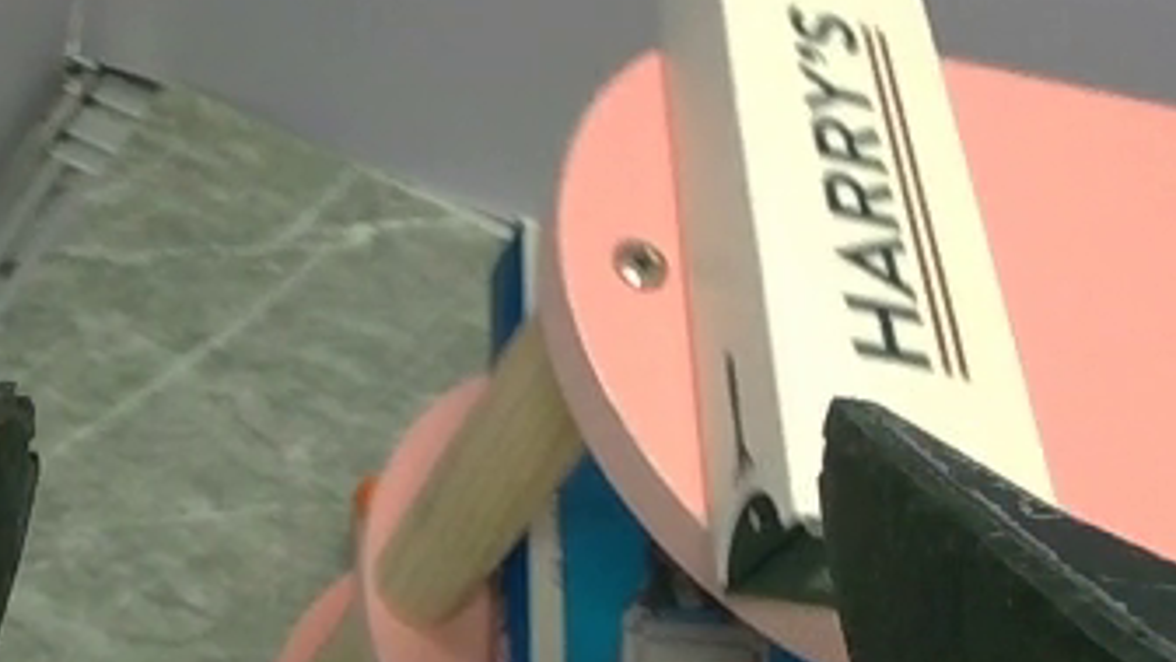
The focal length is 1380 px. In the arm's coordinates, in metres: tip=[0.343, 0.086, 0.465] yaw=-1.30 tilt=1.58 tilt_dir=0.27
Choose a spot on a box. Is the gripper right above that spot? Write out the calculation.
Box: pixel (827, 215)
Spot straight below the gripper: below the image
Gap right in the image: about 0.096 m
Gap up in the image: about 0.101 m
Image right, in the arm's axes = (cos(yaw), sin(yaw)) = (cos(-1.30), sin(-1.30)) = (0.267, -0.964)
Image up, in the arm's axes = (-sin(yaw), cos(yaw)) = (0.964, 0.267)
Move = gap right * image right + gap up * image up = 0.096 * (0.267, -0.964) + 0.101 * (0.964, 0.267) = (0.123, -0.066) m
Target = tip + move = (0.343, 0.086) + (0.123, -0.066) = (0.466, 0.020) m
Length of the move = sqrt(0.123^2 + (-0.066)^2) = 0.140 m
Lined up (within 0.02 m)? 0.140 >= 0.02, so no
